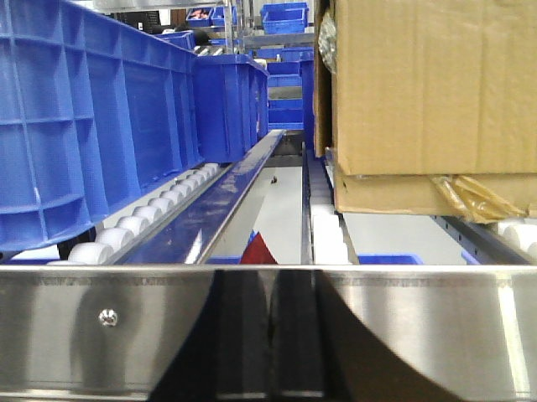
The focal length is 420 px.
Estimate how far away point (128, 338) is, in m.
0.21
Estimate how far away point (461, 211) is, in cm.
33.3
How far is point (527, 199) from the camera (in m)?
0.33
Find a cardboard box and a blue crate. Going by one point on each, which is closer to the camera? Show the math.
Cardboard box: at (435, 83), depth ≈ 31.8 cm
Blue crate: at (230, 81), depth ≈ 66.3 cm
Comparison: 31.8 < 66.3
Closer to the camera: cardboard box
